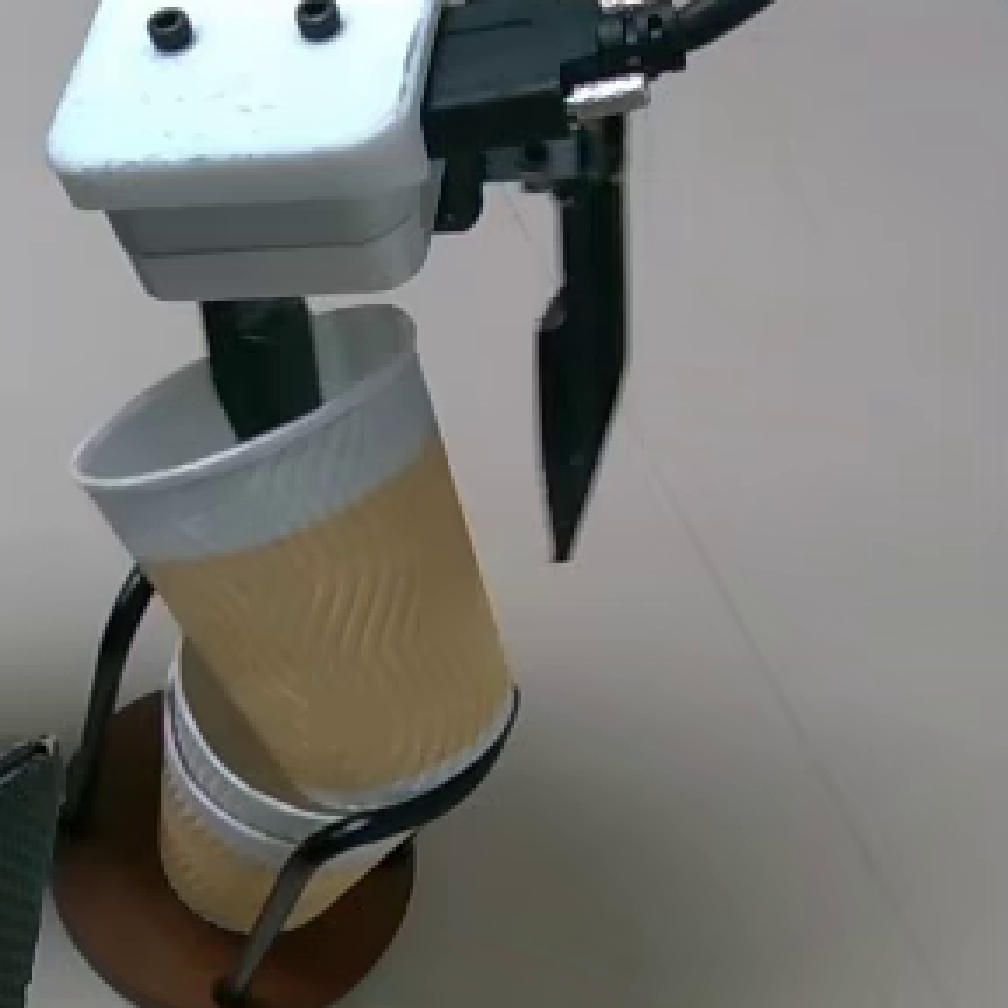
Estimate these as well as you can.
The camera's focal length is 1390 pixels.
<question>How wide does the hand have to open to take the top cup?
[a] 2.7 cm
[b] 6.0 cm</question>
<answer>[b] 6.0 cm</answer>
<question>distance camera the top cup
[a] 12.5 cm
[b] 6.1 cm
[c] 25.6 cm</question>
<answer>[c] 25.6 cm</answer>
